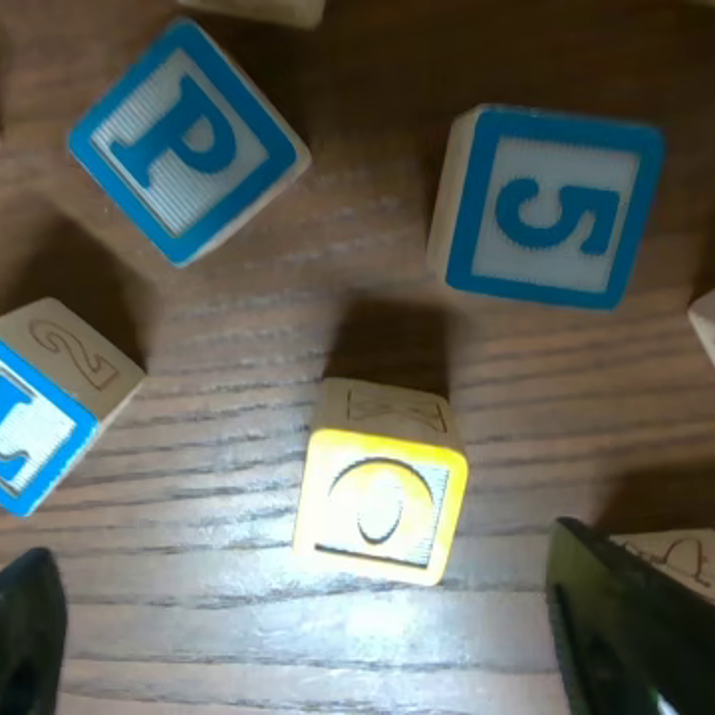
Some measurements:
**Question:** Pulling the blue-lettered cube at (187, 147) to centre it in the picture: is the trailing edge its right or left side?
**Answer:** Left.

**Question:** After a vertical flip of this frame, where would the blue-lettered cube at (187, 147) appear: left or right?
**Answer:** Left.

